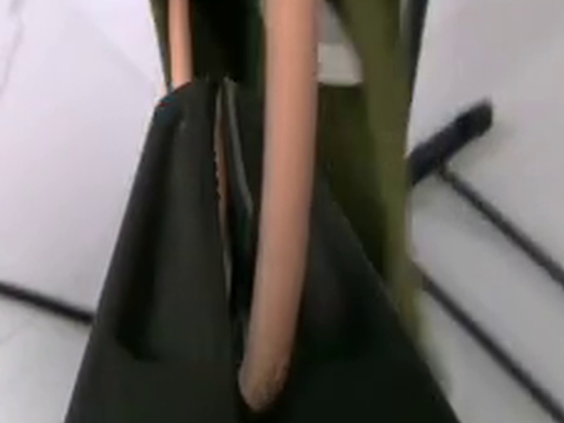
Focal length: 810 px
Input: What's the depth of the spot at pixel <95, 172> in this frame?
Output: 4.1 feet
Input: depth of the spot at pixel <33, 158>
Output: 4.2 feet
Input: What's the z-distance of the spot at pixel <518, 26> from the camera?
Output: 4.5 feet
